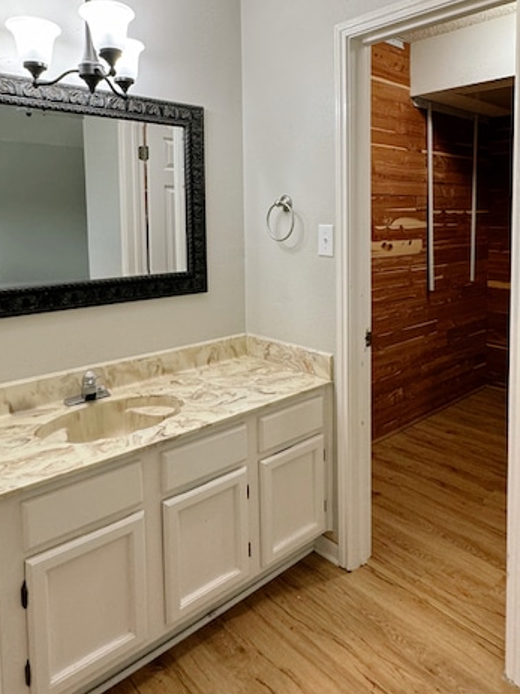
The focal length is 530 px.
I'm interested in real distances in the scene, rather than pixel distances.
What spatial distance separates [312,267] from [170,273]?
59 cm

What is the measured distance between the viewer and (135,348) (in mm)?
2175

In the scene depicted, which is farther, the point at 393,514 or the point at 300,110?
the point at 393,514

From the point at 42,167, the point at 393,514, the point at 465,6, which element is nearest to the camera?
the point at 465,6

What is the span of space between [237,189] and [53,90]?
868mm

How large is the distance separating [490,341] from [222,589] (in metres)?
3.14

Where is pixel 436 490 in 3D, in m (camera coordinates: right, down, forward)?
(0.93, 0.71, 2.84)

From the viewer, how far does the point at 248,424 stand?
6.32ft

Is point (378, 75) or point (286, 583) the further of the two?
point (378, 75)

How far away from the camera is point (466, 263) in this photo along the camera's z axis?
3836mm

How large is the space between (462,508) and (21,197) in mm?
2381

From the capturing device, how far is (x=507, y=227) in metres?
3.92

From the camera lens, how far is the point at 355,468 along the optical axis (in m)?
2.22

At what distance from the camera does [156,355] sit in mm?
2209

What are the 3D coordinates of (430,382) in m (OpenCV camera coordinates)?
(1.20, 0.22, 3.68)

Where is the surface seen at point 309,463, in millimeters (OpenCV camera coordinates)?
(203, 431, 2161)

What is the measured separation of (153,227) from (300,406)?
921 millimetres

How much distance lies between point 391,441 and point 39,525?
234 cm

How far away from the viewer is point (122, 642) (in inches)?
69.2

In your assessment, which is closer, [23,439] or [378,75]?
[23,439]

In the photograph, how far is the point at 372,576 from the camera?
2267 millimetres

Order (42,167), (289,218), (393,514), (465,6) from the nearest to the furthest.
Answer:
(465,6) → (42,167) → (289,218) → (393,514)

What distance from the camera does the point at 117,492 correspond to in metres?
1.65
